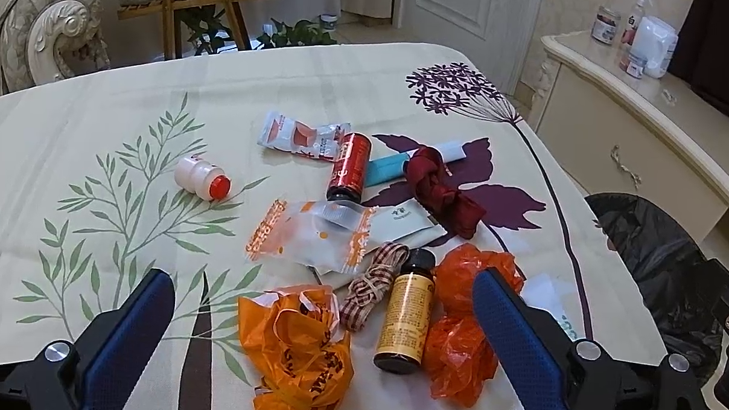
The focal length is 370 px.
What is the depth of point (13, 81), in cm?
70.1
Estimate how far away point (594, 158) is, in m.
0.81
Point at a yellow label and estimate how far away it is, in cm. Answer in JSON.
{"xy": [412, 296], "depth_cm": 18.1}
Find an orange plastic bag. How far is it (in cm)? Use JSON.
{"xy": [294, 337], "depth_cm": 14.8}
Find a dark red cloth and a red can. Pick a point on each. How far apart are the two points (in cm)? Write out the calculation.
Dark red cloth: at (425, 171), depth: about 24.0 cm
Red can: at (352, 160), depth: about 25.5 cm
Difference in the image plane: about 4.8 cm
Depth difference = 25.5 - 24.0 = 1.5 cm
Straight-line distance = sqrt(difference in the image plane^2 + depth difference^2) = sqrt(4.8^2 + 1.5^2) = 5.0 cm
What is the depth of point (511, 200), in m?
0.25
